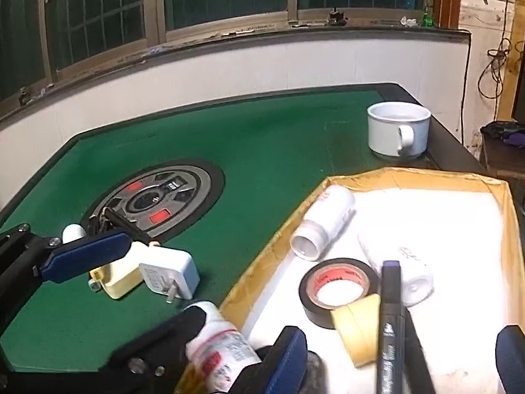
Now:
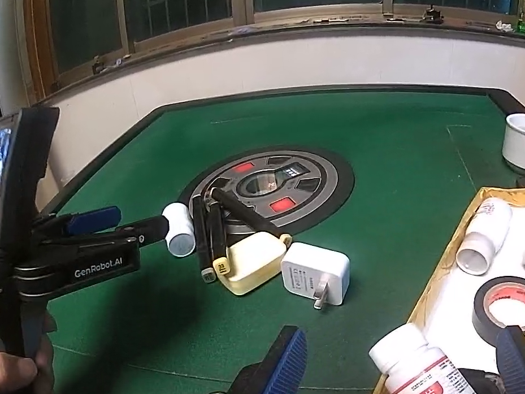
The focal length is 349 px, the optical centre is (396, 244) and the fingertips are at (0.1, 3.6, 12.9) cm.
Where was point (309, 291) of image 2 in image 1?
[162, 288]
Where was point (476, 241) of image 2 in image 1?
[304, 228]
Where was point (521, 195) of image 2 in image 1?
[365, 179]
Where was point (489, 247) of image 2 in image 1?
[319, 232]
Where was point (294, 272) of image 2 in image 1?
[149, 272]
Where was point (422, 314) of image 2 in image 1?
[248, 300]
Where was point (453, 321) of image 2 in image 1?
[288, 306]
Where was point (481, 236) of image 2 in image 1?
[309, 222]
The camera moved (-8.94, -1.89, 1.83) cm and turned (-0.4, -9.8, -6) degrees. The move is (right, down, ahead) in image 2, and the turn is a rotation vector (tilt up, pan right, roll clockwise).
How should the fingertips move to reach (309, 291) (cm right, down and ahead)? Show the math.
Match in image 1: (162, 288)
Lens distortion: too large to triangulate
Depth by eye ≈ 26.1 cm
Right of the camera ≈ -6.7 cm
Down from the camera ≈ 3.6 cm
From the fingertips = (right, down, depth) - fingertips = (-6.7, 3.6, 26.1) - (0.1, 3.6, 12.9) = (-6.8, 0.0, 13.2) cm
Between the fingers? no
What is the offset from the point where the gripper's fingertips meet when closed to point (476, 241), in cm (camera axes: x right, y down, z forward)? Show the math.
Match in image 1: (304, 228)
Lens distortion: small
Without the rotation = (304, 228) rotated by (0.4, 9.8, 6) degrees = (368, 220)
Shift in x = 368 - 476 = -108 px
Pixels from centre = 368 - 396 = -28 px
Depth = (focal length × move right - pixels from centre × move ahead) / shift = (349 × (-8.94) - (-28) × 1.83) / (-108) = (-3120.06 - (-51.24)) / (-108) = -3068.82 / (-108) = 28.4 cm
Right of the camera = (x - centre x) × depth / focal length = (476 - 396) × 28.4 / 349 = 6.5 cm
Down from the camera = (y - centre y) × depth / focal length = (241 - 244) × 28.4 / 349 = -0.2 cm
From the fingertips = (right, down, depth) - fingertips = (6.5, -0.2, 28.4) - (0.1, 3.6, 12.9) = (6.4, -3.8, 15.5) cm
Between the fingers? no
